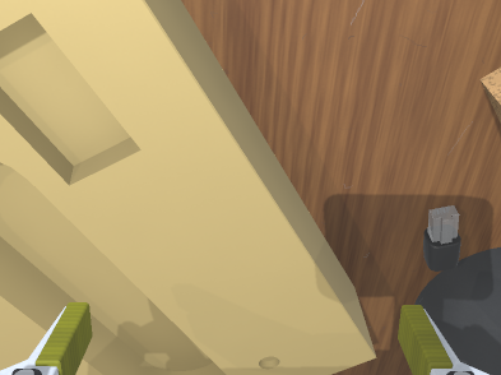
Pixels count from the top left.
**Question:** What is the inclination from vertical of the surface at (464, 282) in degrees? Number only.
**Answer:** 0

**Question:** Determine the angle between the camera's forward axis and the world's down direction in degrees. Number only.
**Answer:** 39

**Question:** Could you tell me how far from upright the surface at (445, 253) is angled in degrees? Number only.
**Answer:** 88

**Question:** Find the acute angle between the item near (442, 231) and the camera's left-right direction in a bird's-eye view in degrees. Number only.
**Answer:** 80

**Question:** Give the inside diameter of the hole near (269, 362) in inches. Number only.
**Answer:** 0.4

